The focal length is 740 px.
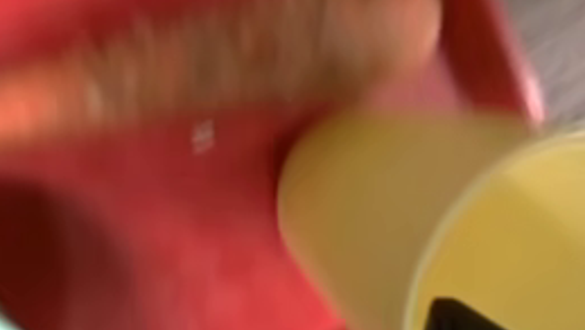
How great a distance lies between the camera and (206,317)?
23.4 centimetres

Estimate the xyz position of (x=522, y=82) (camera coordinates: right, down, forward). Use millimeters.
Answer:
(68, -26, 242)

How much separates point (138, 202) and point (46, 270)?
3.3cm

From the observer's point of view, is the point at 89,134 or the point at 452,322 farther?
the point at 89,134

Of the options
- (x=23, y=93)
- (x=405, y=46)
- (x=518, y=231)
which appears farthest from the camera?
(x=518, y=231)

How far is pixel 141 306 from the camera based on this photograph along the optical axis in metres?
0.22

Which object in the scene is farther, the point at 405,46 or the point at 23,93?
the point at 405,46

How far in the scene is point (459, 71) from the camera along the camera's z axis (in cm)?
24.9

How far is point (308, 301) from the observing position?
0.25 metres

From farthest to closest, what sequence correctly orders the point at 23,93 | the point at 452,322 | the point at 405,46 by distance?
the point at 405,46
the point at 23,93
the point at 452,322

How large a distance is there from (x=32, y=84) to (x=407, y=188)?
9.1 cm

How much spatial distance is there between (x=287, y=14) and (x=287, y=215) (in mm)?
63

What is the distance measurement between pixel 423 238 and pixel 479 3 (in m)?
0.10

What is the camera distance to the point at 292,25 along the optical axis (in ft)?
0.61

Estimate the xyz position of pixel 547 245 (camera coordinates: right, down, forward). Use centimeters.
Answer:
(6.4, 2.0, 21.3)

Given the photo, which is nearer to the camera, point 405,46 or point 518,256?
point 405,46

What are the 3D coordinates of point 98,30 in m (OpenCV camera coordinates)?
(-0.053, -0.037, 0.196)

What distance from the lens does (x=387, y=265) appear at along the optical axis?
0.16 metres

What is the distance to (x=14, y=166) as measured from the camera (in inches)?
7.71

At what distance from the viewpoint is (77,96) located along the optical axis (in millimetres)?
176

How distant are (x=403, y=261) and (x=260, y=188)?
0.262ft

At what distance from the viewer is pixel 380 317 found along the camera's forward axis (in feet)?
0.54

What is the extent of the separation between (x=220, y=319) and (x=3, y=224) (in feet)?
0.25
